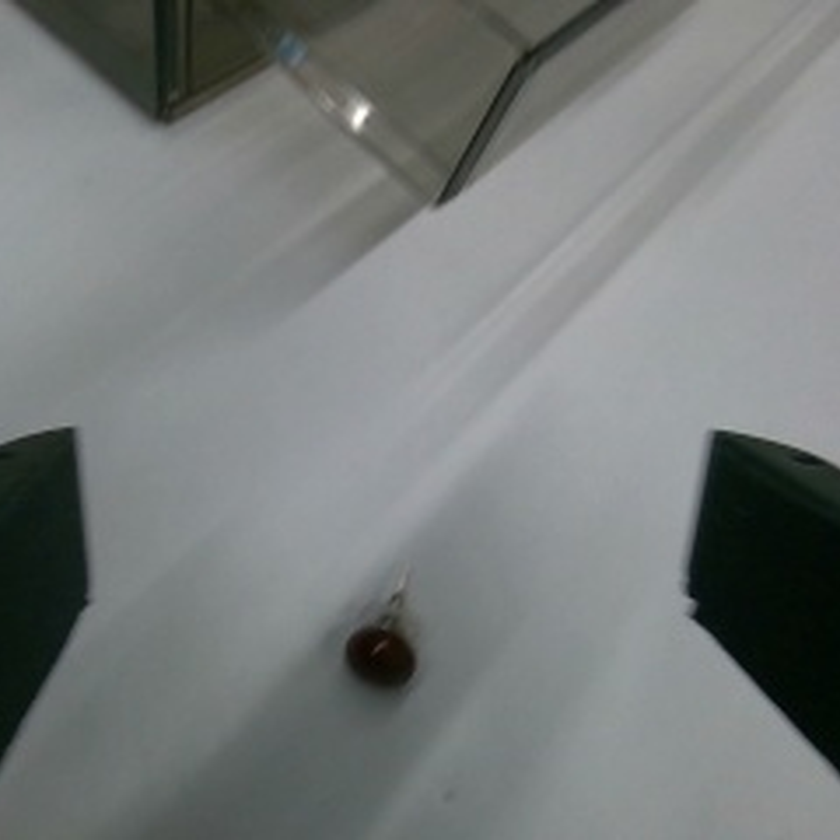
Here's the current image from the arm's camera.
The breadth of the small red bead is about 1.1 cm.
